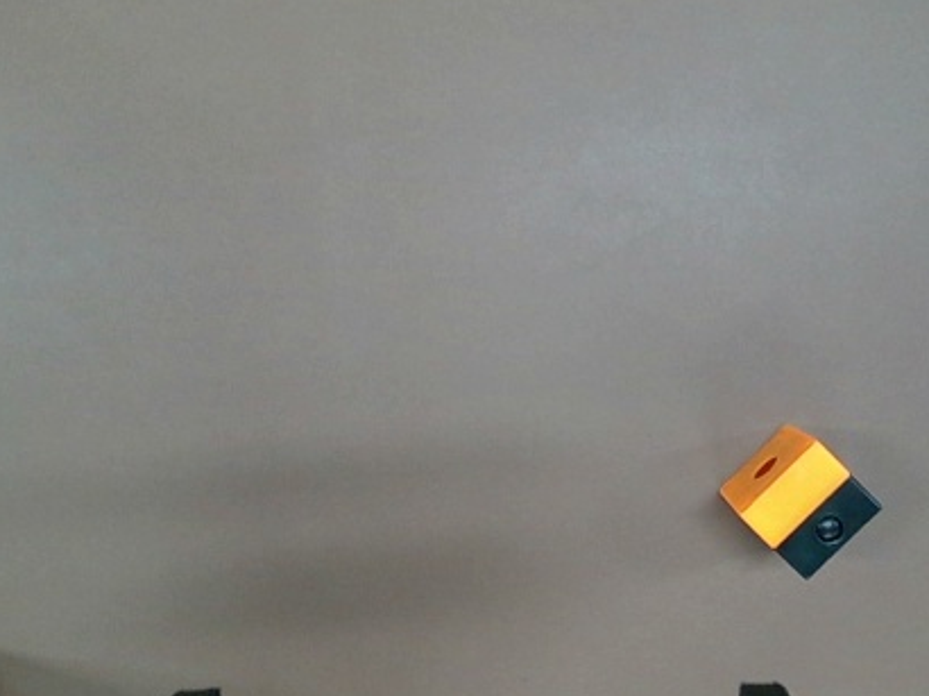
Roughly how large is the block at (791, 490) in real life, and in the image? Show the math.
Real size ≈ 8.7 cm
Edges: (757, 454), (842, 545)
Apparent size = √((842 − 757)² + (545 − 454)²) = 125 px
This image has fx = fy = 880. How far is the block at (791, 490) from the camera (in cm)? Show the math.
Distance from the camera = focal length × real size / apparent size = 880 × 8.7 / 125 = 61.2 cm
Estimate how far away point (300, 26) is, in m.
0.62
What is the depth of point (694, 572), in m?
0.66
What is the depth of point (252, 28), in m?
0.62
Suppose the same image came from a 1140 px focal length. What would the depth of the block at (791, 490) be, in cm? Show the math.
Distance from the camera = focal length × real size / apparent size = 1140 × 8.7 / 125 = 79.3 cm
